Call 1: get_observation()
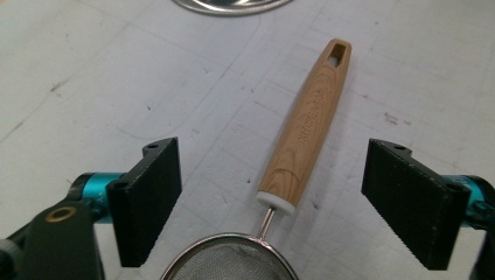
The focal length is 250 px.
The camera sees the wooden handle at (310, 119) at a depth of 0.140 m.
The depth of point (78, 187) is 0.076 m.
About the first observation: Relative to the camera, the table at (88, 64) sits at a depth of 0.193 m.
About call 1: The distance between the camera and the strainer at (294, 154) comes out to 0.130 m.
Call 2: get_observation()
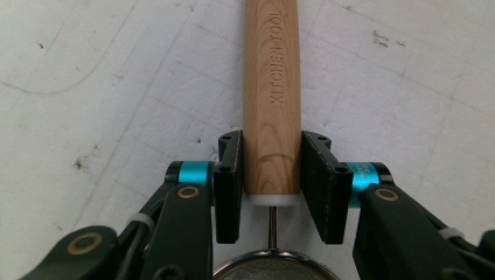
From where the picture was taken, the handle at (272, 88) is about 0.086 m away.
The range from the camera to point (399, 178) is 0.111 m.
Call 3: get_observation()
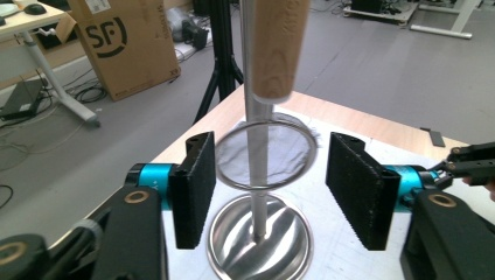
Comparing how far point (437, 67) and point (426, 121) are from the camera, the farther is point (437, 67).
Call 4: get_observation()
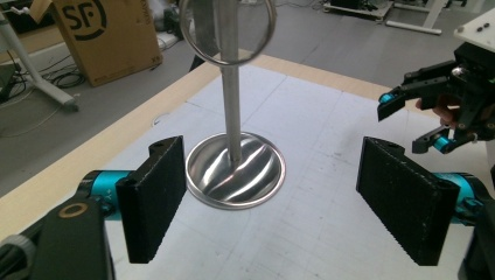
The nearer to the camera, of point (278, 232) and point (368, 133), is point (278, 232).
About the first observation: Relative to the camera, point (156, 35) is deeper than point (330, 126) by 0.044 m.
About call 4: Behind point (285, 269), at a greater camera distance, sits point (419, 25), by 2.416 m.
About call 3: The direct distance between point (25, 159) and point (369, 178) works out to 1.707 m.
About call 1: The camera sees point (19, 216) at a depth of 0.146 m.
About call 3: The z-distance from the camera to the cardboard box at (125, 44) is 1.523 m.
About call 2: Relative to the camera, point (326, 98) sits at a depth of 0.114 m.
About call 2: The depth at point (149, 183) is 0.109 m.
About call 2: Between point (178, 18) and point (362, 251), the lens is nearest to point (362, 251).
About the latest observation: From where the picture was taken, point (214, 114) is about 0.460 m away.
